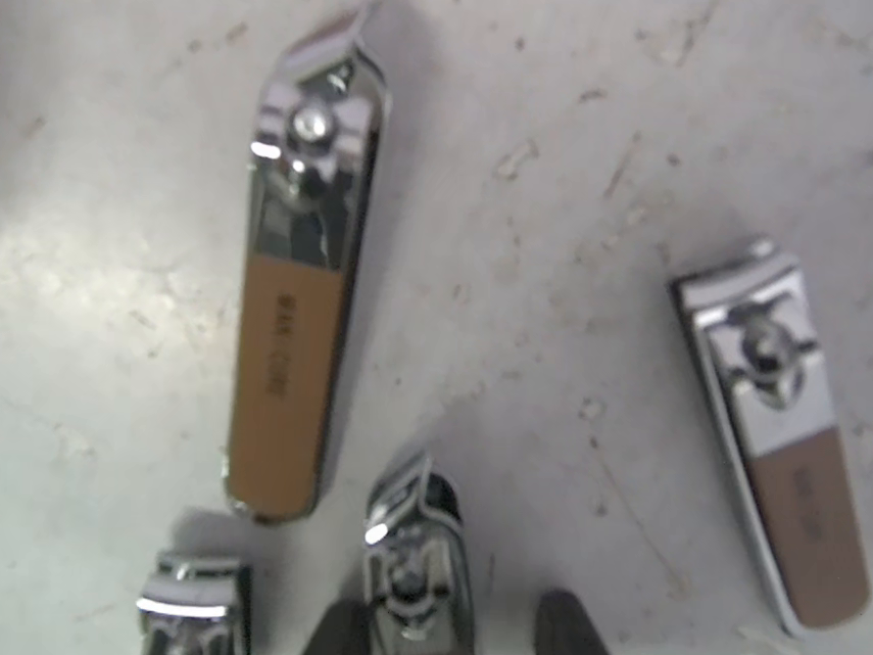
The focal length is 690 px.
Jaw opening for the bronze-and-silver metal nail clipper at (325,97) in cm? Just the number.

1.1

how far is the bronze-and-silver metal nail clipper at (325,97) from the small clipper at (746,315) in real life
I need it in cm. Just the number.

4.9

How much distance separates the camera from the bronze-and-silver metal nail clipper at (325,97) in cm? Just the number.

6.6

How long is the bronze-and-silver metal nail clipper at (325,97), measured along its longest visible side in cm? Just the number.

5.6

